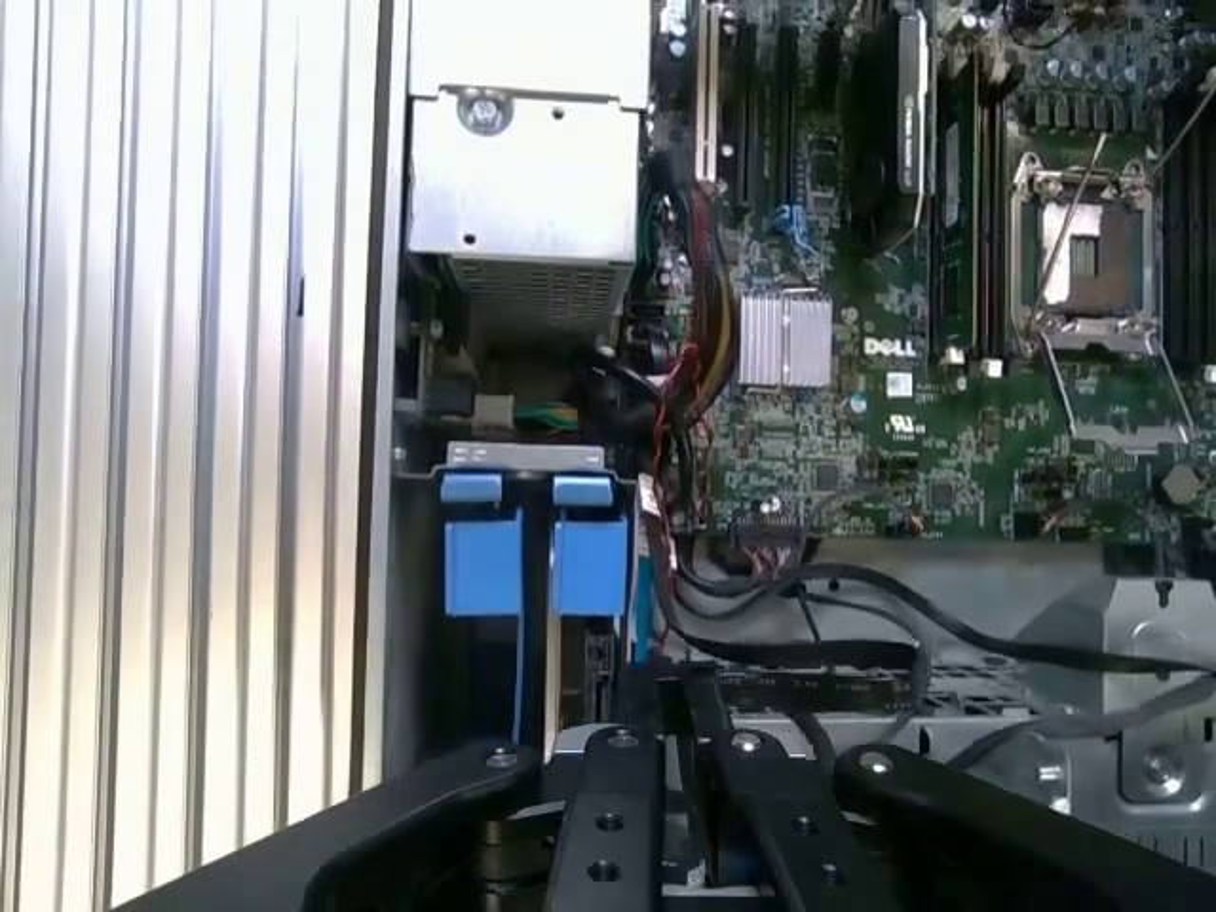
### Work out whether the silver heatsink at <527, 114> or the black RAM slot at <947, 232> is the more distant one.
The black RAM slot.

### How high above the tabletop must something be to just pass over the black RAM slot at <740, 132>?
Its top is 0.029 m up.

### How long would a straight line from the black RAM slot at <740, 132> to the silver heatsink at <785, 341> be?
About 0.103 m, straight-line.

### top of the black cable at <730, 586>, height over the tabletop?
Its top is 0.025 m up.

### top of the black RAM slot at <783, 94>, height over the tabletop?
It reaches 0.026 m.

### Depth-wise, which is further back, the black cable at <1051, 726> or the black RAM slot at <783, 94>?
That would be the black RAM slot.

